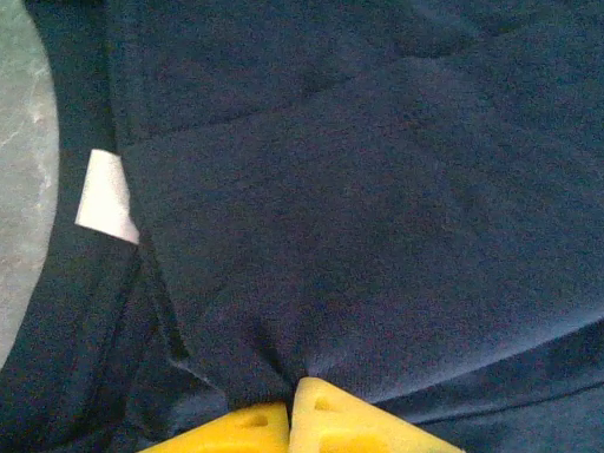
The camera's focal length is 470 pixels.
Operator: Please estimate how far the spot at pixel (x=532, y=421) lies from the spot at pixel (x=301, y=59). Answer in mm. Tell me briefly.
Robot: The distance from the spot at pixel (x=532, y=421) to the spot at pixel (x=301, y=59) is 155 millimetres.
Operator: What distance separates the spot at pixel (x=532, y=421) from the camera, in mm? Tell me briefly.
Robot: The range from the camera to the spot at pixel (x=532, y=421) is 170 millimetres.
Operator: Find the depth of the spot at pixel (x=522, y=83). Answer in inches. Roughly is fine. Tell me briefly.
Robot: The spot at pixel (x=522, y=83) is at a depth of 7 inches.
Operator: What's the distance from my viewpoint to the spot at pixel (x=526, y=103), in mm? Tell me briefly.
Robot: The camera sees the spot at pixel (x=526, y=103) at a depth of 172 millimetres.
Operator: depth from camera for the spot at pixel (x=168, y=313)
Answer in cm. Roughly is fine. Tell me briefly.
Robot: The camera is separated from the spot at pixel (x=168, y=313) by 14 centimetres.
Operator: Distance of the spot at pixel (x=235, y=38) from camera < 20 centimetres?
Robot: yes
